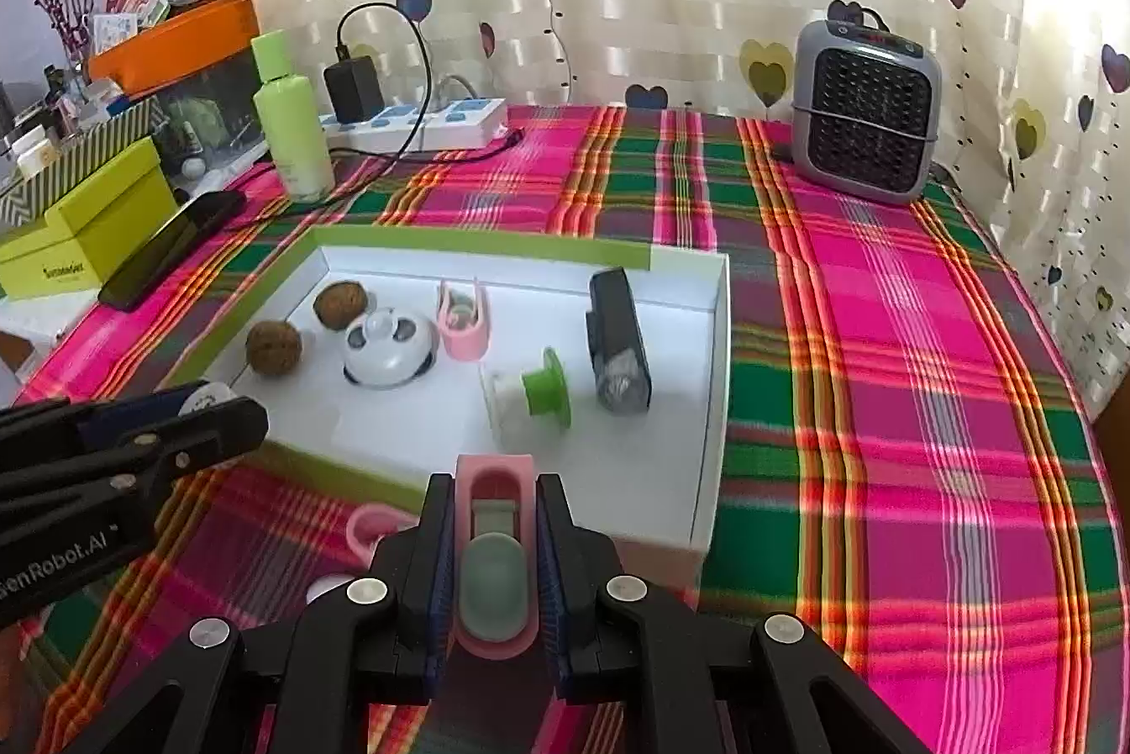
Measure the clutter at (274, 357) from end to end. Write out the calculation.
Actual span ≈ 2.8 cm
Edges: (274, 321), (274, 377)
Span in the image = 377 − 321 = 56 px
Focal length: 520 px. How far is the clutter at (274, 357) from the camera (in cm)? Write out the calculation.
Distance = focal length × actual span / span in the image = 520 × 2.8 / 56 = 26.0 cm
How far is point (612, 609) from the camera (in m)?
0.074
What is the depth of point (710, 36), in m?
0.422
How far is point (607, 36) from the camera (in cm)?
44.8
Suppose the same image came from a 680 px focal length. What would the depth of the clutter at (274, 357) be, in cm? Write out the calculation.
Distance = focal length × actual span / span in the image = 680 × 2.8 / 56 = 34.0 cm
